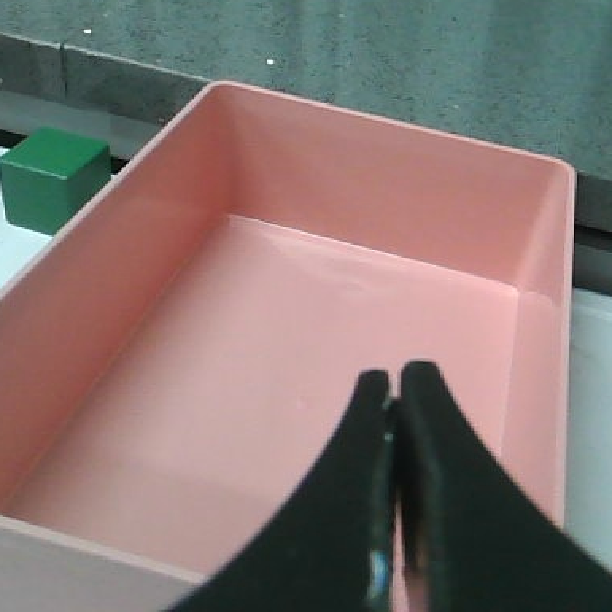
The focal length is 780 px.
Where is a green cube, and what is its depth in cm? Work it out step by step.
Position in the image: (53, 174)
Opposite edges: (5, 216), (86, 137)
Size in the image = sqrt((86 - 5)**2 + (216 - 137)**2) = 113 px
Actual size ~ 7.2 cm
Depth = focal length * actual size / size in the image = 780 * 7.2 / 113 = 49.7 cm
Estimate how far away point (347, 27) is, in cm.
64.3
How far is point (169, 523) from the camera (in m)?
0.357
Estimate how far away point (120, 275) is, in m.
0.419
